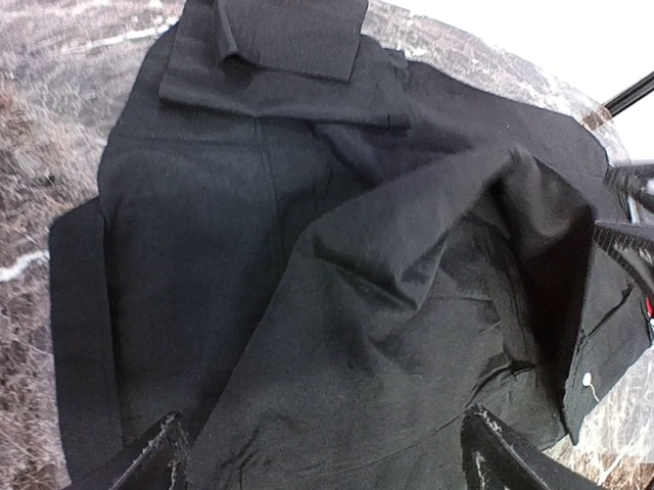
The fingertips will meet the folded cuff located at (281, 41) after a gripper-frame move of 3cm to the left, 13cm up and 19cm forward.
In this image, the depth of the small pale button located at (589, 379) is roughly 25cm.
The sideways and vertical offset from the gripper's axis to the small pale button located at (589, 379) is 26cm to the right and 13cm down.
